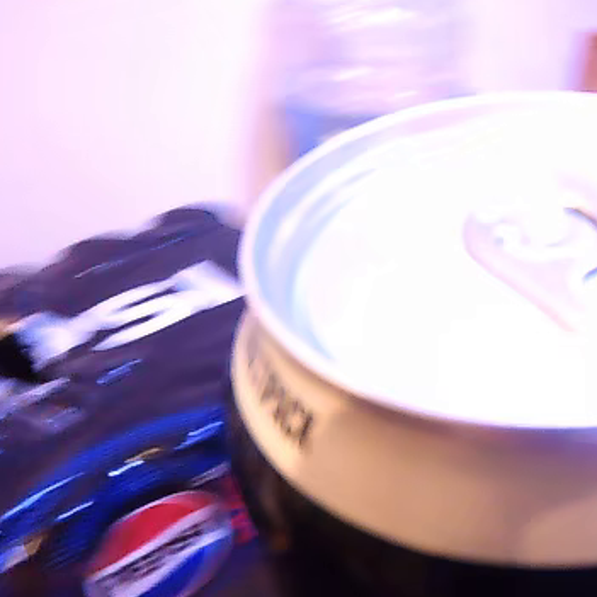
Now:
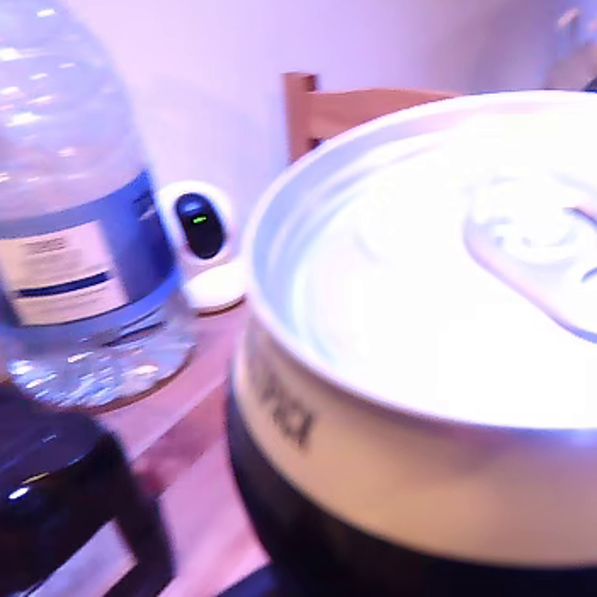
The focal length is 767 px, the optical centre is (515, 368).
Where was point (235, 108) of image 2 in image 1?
[524, 62]
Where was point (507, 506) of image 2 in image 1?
moved
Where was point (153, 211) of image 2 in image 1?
hidden
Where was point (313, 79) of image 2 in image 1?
out of view
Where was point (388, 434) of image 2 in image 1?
moved
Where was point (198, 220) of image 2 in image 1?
hidden
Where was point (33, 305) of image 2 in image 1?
hidden
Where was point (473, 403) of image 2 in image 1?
moved
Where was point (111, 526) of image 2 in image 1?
hidden
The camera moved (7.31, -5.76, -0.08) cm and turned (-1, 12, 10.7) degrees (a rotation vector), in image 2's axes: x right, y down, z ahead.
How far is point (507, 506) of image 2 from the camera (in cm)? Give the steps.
Same point in image 1: it moved, so can't triangulate
Depth by eye ≈ 5.7 cm
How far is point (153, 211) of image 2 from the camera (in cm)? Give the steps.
Same point in image 1: hidden, so can't triangulate
Depth by eye ≈ 61.5 cm
